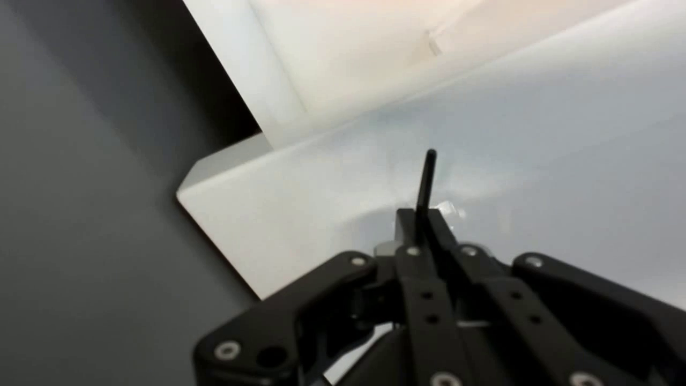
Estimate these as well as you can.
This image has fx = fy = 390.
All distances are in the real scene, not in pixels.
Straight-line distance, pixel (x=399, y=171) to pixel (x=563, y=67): 8.9 centimetres.
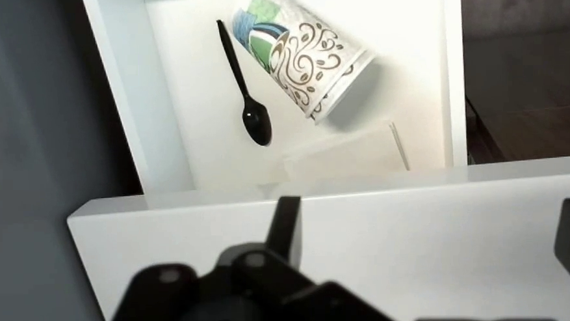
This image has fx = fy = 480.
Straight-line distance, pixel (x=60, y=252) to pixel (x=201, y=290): 38.8 centimetres.
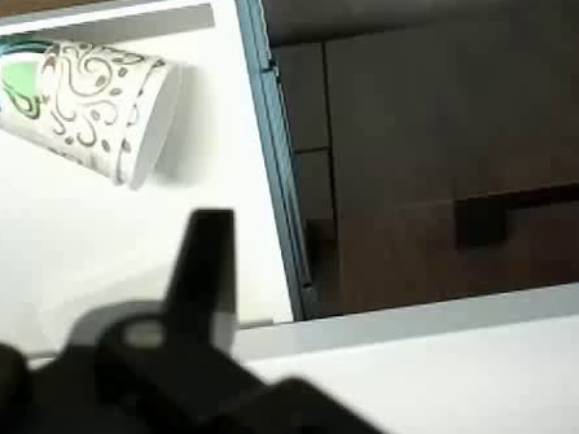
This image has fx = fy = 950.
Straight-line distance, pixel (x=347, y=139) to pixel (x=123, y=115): 36.7 centimetres.
